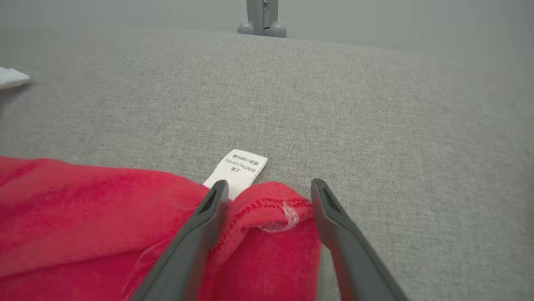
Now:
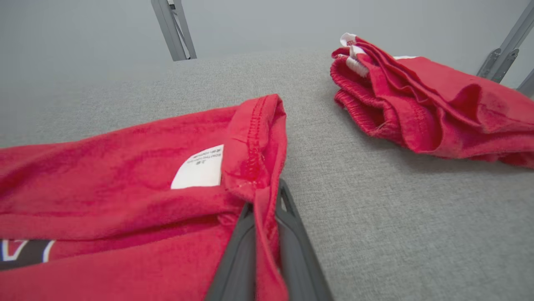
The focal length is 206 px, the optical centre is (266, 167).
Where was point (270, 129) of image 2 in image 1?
moved
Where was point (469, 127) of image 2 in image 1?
out of view
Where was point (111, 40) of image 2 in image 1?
out of view
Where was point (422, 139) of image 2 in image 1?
out of view
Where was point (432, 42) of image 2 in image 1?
out of view
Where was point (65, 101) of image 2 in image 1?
[122, 104]
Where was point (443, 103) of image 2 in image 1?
out of view
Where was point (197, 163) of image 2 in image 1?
moved
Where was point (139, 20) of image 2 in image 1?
out of view
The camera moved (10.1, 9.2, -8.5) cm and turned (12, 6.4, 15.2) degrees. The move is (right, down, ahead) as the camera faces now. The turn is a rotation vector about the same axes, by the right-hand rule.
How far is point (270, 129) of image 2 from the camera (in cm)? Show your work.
In image 1: it moved, so can't triangulate
Depth by eye ≈ 12.1 cm
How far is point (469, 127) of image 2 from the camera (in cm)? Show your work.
In image 1: out of view, so can't triangulate
Depth by eye ≈ 11.9 cm
